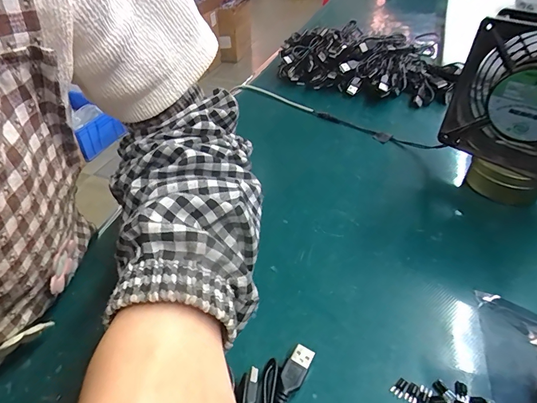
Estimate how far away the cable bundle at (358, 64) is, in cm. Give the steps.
Edges: (281, 46), (456, 80)
True span ≈ 27.5 cm
Span in pixels = sqrt((456 - 281)^2 + (80 - 46)^2) = 178 px
Focal length ≈ 360 px
Distance = focal length * true span / span in pixels = 360 * 27.5 / 178 = 55.6 cm
